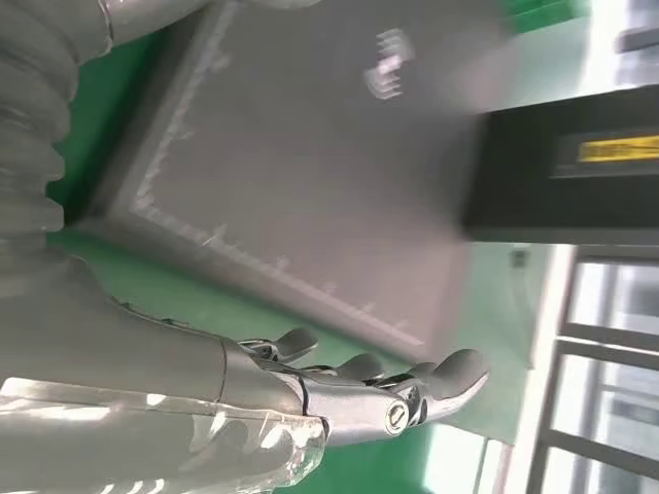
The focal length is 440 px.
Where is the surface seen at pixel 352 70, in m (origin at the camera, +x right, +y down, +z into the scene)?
(0.016, -0.115, 0.290)

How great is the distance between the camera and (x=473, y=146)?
402 mm

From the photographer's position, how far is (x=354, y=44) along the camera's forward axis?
0.948 ft

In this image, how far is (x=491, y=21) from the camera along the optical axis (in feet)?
1.326

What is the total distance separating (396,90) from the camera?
322mm

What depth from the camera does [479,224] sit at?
41.5 cm

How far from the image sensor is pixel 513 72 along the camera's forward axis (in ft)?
1.443

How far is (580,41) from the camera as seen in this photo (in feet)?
1.809

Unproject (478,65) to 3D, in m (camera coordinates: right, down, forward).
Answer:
(0.136, -0.166, 0.395)

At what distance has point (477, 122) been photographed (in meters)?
0.403

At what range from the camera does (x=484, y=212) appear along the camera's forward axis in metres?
0.411
